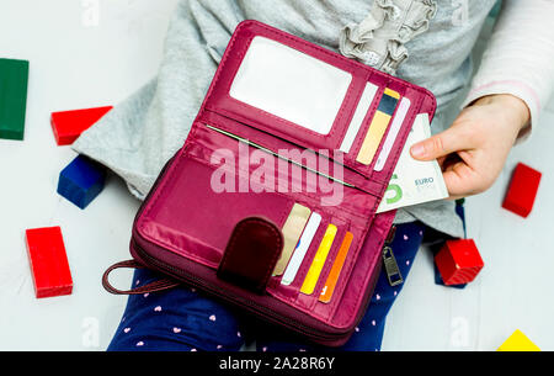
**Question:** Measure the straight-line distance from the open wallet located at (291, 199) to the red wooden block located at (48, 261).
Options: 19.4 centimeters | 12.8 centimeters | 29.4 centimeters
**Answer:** 19.4 centimeters

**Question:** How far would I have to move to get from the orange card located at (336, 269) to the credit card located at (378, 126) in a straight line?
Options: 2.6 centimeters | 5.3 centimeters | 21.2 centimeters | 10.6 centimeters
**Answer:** 10.6 centimeters

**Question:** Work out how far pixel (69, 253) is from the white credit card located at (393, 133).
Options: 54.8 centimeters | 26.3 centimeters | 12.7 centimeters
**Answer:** 26.3 centimeters

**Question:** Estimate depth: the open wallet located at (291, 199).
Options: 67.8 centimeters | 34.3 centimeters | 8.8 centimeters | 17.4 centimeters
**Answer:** 67.8 centimeters

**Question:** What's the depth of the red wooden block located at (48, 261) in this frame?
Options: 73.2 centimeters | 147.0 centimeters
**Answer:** 73.2 centimeters

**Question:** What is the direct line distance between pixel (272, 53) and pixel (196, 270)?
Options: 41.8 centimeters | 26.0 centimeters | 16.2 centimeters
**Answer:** 16.2 centimeters

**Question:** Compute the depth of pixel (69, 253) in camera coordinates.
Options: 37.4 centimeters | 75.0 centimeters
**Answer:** 75.0 centimeters

